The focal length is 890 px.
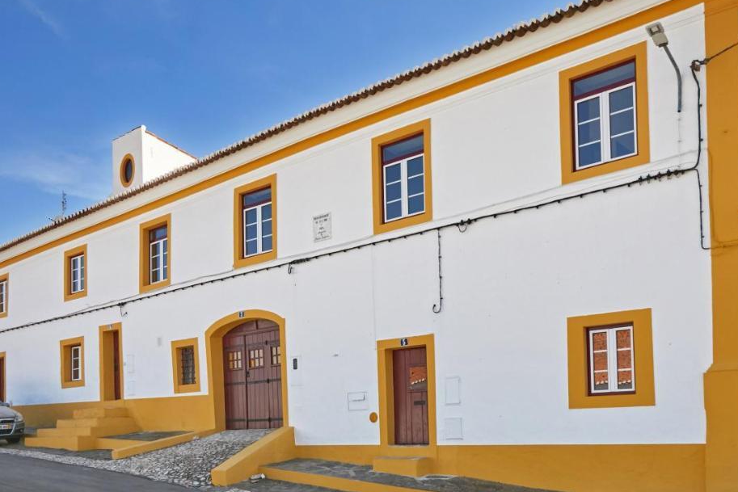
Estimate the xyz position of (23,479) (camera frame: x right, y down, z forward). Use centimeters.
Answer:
(-571, 386, 1491)

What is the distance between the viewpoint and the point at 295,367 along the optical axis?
16828 mm

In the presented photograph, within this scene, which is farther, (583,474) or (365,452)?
(365,452)

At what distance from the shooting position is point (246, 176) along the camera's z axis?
1859 centimetres

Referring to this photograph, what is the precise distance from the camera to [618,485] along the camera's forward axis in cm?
1165

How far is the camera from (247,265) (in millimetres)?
18259

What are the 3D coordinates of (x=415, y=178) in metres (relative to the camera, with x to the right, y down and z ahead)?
(0.78, -1.14, 15.11)

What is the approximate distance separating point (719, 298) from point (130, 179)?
18721 mm

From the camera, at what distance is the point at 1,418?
67.0 ft

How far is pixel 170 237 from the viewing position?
2060cm

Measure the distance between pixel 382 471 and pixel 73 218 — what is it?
13268mm

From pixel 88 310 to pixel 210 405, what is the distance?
608 centimetres

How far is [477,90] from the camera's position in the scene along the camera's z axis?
13.9 meters

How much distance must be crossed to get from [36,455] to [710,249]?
14.5 metres

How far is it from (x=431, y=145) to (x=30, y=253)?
1633 centimetres

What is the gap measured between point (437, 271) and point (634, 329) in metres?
3.58

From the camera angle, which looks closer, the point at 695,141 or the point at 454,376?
the point at 695,141

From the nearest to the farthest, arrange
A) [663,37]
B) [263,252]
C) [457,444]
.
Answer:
[663,37]
[457,444]
[263,252]

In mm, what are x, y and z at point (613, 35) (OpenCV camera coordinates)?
(3398, -2916, 12255)

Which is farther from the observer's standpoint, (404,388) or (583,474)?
(404,388)

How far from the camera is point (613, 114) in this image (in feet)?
40.6

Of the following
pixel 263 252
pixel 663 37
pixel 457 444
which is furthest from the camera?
pixel 263 252

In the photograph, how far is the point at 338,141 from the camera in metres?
16.4
